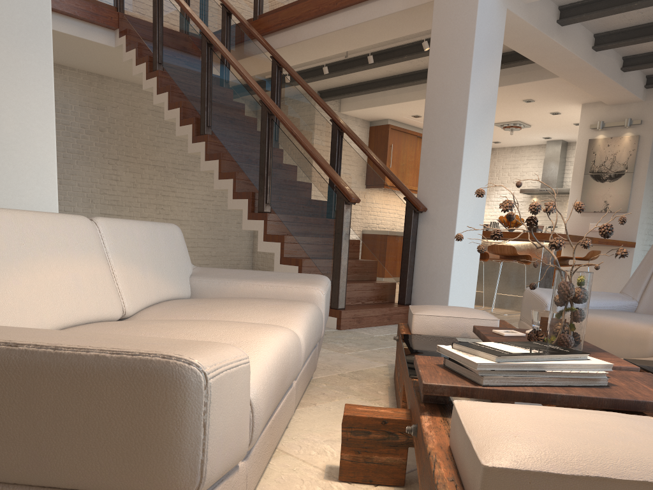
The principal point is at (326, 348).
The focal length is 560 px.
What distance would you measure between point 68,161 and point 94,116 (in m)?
0.77

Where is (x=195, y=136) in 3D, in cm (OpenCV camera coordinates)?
(-135, -219, 574)

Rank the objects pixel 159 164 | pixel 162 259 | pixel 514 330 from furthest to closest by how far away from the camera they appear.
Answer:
1. pixel 159 164
2. pixel 162 259
3. pixel 514 330

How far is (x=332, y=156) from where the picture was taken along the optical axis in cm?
562

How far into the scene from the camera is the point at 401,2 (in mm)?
5221

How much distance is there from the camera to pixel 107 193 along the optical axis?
8.43 metres

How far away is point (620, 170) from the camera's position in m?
7.61

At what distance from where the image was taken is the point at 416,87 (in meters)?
8.24

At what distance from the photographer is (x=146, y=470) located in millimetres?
929

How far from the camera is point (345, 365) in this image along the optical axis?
3268mm

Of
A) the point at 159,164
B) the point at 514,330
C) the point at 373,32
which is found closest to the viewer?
the point at 514,330

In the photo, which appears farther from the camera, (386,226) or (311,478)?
(386,226)

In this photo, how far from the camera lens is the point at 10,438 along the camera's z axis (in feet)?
3.09

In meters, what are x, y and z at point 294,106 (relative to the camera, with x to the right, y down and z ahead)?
(-0.34, -2.61, 6.00)

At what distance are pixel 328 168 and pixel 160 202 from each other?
5.38 meters

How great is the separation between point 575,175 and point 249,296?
6.97m

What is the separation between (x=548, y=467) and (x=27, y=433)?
33.2 inches

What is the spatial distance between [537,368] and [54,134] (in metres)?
2.27

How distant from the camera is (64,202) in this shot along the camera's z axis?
8025 mm

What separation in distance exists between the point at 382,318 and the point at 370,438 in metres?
3.29

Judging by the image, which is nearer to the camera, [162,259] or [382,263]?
[162,259]

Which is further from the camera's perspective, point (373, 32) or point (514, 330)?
point (373, 32)

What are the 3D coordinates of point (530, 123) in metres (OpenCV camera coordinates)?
(3.41, -3.77, 9.32)
